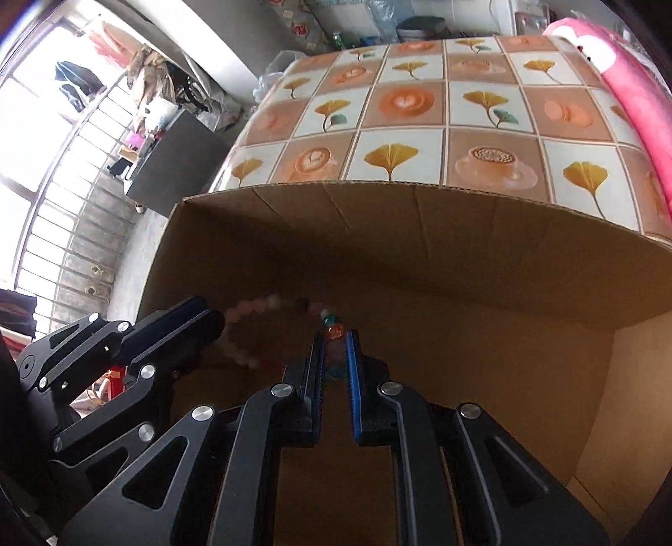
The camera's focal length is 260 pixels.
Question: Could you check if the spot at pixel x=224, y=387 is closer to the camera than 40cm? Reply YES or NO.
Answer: YES

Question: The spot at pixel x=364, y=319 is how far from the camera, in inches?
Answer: Estimated at 7.0in.

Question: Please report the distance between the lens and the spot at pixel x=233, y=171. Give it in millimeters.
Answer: Maybe 316mm.

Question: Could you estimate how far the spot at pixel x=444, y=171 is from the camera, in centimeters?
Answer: 19.3cm.

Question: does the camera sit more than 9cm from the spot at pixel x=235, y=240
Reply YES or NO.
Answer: YES

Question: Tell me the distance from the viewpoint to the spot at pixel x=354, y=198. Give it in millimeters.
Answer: 95mm, roughly.

